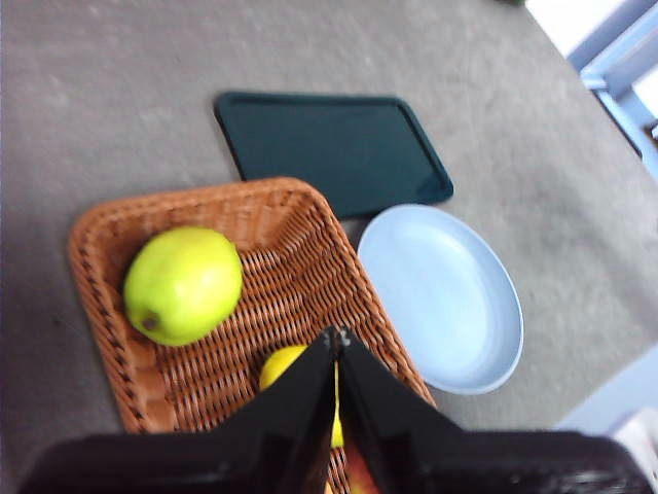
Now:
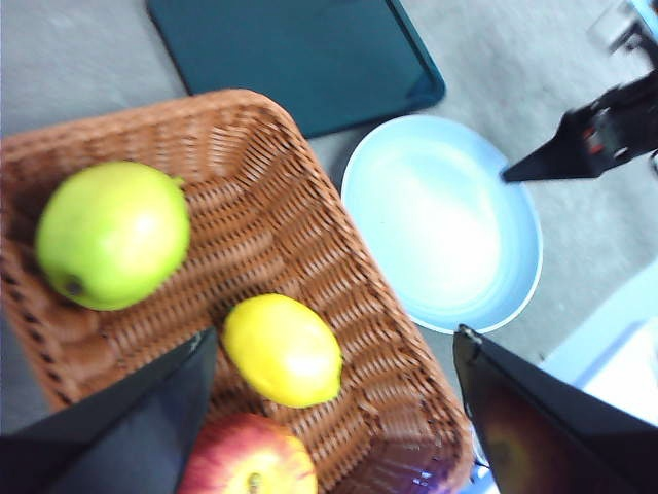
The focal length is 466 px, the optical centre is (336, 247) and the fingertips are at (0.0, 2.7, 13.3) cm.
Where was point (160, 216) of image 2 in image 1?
[224, 271]
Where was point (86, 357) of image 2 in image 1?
[150, 384]
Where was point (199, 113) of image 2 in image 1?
[256, 194]
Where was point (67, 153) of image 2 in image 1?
[152, 218]
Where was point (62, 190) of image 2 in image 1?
[150, 246]
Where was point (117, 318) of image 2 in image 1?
[172, 356]
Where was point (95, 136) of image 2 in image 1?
[176, 206]
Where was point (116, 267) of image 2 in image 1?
[187, 308]
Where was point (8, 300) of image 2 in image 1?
[100, 327]
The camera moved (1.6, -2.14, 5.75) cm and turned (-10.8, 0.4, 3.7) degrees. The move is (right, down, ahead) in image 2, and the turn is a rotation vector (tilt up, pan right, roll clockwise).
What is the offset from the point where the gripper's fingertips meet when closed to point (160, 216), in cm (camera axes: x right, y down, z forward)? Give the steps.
Same point in image 1: (224, 271)
Lens distortion: small
With the camera's turn undone = (224, 271) rotated by (10.8, -0.4, -3.7) degrees = (219, 190)
Disparity in x = 219 - 160 = 59 px
Pixels from centre = 219 - 336 = -117 px
Depth = (focal length * move right - pixels from centre * move ahead) / disparity = (466 * 1.6 - (-117) * 5.75) / 59 = (745.6 - (-672.75)) / 59 = 1418.35 / 59 = 24.0 cm
Right of the camera = (x - centre x) * depth / focal length = (160 - 336) * 24.0 / 466 = -9.1 cm
Down from the camera = (y - centre y) * depth / focal length = (216 - 247) * 24.0 / 466 = -1.6 cm
Offset = (right, down, depth) - fingertips = (-9.1, -1.6, 24.0) - (0.0, 2.7, 13.3) = (-9.1, -4.3, 10.7) cm
Between the fingers? no
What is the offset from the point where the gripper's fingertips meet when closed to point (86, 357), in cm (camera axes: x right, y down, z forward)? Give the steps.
Same point in image 1: (150, 384)
Lens distortion: small
With the camera's turn undone = (150, 384) rotated by (10.8, -0.4, -3.7) degrees = (160, 304)
Disparity in x = 160 - 86 = 74 px
Pixels from centre = 160 - 336 = -176 px
Depth = (focal length * move right - pixels from centre * move ahead) / disparity = (466 * 1.6 - (-176) * 5.75) / 74 = (745.6 - (-1012)) / 74 = 1757.6 / 74 = 23.8 cm
Right of the camera = (x - centre x) * depth / focal length = (86 - 336) * 23.8 / 466 = -12.8 cm
Down from the camera = (y - centre y) * depth / focal length = (357 - 247) * 23.8 / 466 = 5.6 cm
Offset = (right, down, depth) - fingertips = (-12.8, 5.6, 23.8) - (0.0, 2.7, 13.3) = (-12.8, 2.9, 10.5) cm
Between the fingers? no
